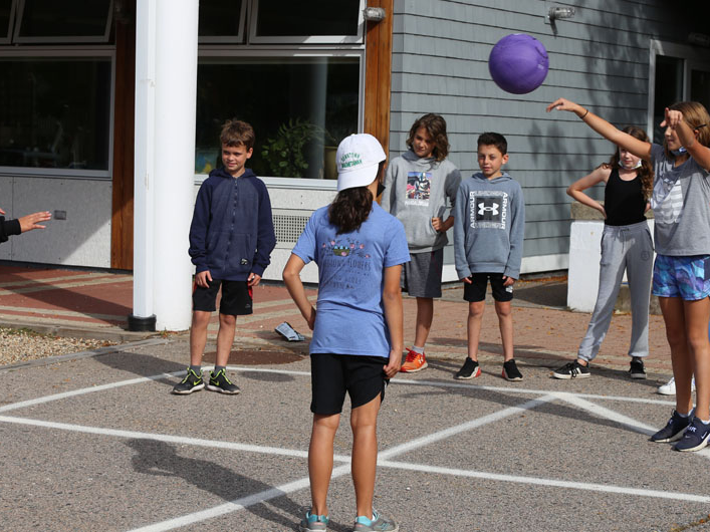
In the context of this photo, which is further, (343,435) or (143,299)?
(143,299)

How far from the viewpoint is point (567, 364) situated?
8.84 m

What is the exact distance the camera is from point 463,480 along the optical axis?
589 cm

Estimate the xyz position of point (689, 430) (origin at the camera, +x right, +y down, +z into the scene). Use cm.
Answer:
(184, 91, 659)

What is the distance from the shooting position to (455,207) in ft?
29.1

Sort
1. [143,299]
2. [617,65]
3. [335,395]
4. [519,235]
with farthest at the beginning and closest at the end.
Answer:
[617,65], [143,299], [519,235], [335,395]

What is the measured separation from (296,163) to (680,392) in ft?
26.7

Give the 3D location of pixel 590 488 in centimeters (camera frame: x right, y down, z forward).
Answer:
(114, 107, 576)

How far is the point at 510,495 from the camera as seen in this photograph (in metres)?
5.63

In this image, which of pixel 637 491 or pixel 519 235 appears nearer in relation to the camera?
pixel 637 491

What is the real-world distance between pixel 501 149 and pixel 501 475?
11.2 ft

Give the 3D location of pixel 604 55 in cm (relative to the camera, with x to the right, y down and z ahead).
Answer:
(344, -291, 1650)

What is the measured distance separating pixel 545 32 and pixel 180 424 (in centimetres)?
993

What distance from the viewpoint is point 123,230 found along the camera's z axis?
49.8 ft

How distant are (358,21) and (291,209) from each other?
2.34 metres

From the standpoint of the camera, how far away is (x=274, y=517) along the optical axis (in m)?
5.24

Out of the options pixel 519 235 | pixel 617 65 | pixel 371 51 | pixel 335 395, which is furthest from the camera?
pixel 617 65

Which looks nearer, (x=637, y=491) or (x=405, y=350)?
(x=637, y=491)

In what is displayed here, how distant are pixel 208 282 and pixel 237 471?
213cm

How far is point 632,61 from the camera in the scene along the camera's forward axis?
671 inches

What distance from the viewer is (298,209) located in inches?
557

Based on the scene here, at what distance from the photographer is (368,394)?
4947mm

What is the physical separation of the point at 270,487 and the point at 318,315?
3.70 ft
